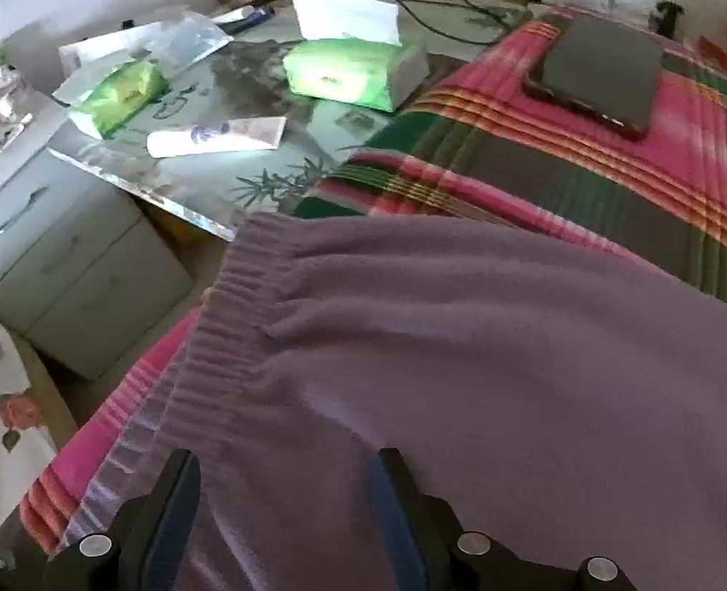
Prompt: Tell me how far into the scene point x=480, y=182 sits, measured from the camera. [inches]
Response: 7.5 in

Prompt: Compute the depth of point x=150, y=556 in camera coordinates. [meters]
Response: 0.066 m

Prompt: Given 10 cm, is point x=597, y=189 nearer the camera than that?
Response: no

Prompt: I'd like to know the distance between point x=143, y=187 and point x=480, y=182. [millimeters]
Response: 386 mm

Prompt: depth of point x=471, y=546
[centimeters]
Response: 7.5 cm

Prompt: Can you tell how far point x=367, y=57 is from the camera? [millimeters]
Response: 402 mm

